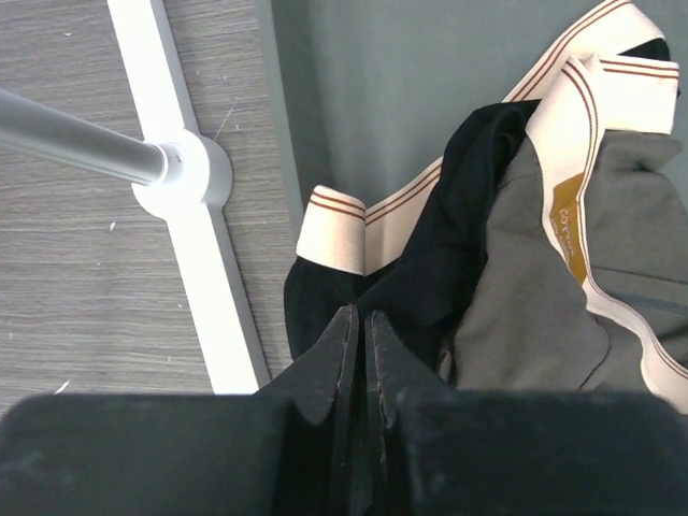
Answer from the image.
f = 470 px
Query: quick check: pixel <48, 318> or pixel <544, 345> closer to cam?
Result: pixel <544, 345>
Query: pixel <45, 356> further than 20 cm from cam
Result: yes
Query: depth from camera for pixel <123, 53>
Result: 31.2 cm
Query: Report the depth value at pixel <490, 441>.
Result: 3.1 cm
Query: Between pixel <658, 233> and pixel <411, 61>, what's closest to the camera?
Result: pixel <658, 233>
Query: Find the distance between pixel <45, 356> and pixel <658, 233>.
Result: 39.9 cm
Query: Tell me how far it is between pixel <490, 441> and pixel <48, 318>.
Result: 37.9 cm
